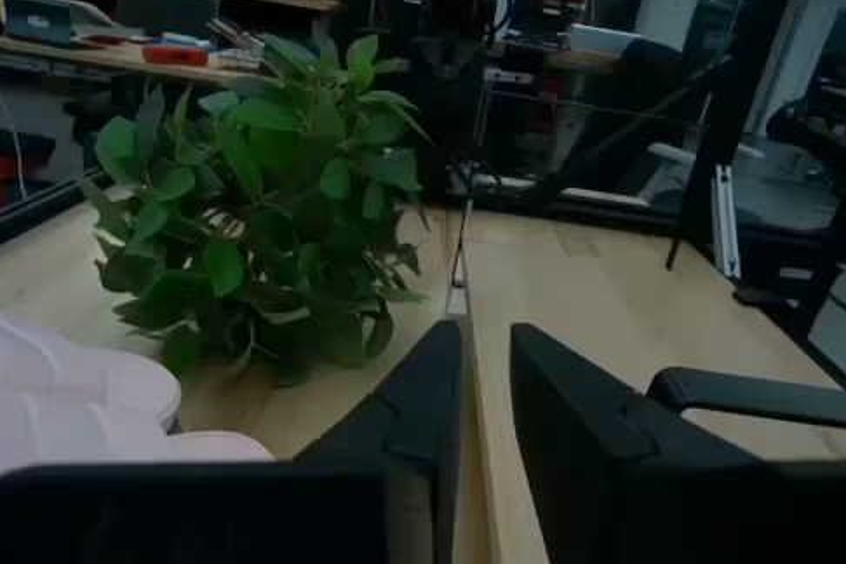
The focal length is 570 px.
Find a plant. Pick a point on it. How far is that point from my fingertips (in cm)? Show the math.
Where the fingertips would meet: pixel (488, 355), depth: about 11.0 cm
Plant: pixel (255, 253), depth: about 33.1 cm
Forward = object depth - fingertip depth = 33.1 - 11.0 = 22.1 cm
Right of the fingertips: about -11.6 cm
Down from the fingertips: about -2.1 cm
Total distance = sqrt(forward^2 + right^2 + down^2) = sqrt(22.1^2 + (-11.6)^2 + (-2.1)^2) = 25.0 cm
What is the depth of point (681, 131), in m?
0.74
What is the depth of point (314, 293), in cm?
33.6
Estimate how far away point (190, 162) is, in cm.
31.9
